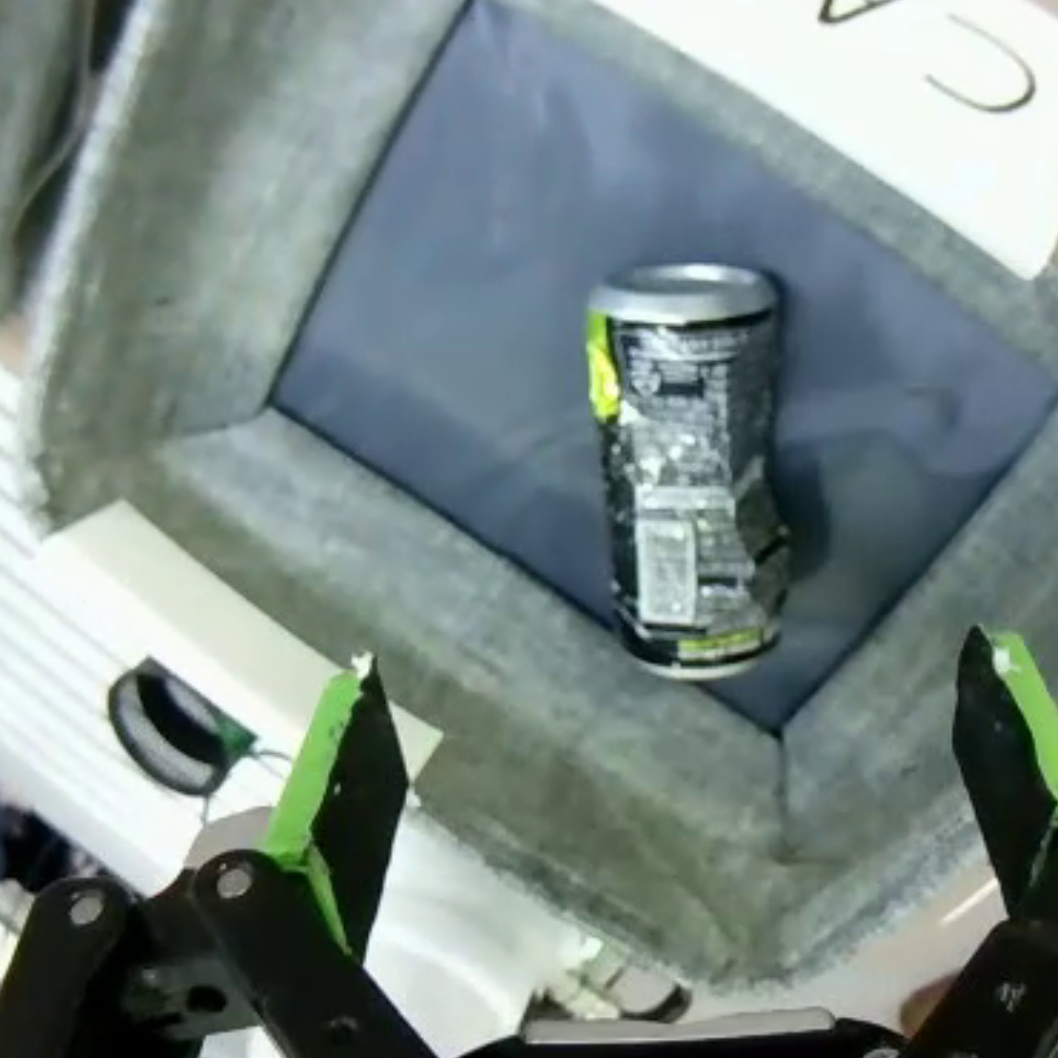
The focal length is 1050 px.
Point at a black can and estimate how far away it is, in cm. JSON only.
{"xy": [681, 333], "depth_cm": 27.3}
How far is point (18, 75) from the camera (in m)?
0.262
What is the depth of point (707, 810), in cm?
34.1
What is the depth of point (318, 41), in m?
0.277
